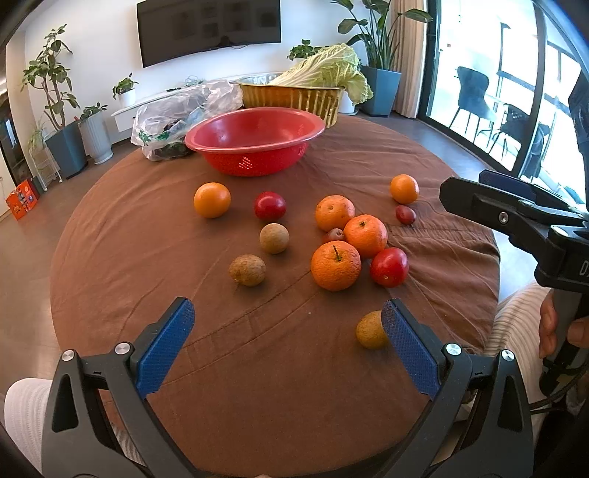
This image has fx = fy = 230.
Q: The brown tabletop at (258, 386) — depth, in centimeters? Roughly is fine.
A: 12cm.
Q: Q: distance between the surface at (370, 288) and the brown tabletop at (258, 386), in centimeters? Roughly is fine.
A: 11cm.
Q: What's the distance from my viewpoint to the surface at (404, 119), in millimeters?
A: 2168mm.
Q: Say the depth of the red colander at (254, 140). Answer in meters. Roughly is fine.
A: 0.36m.
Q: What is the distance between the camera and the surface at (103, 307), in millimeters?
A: 154mm.
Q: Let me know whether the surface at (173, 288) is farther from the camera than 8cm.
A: Yes.
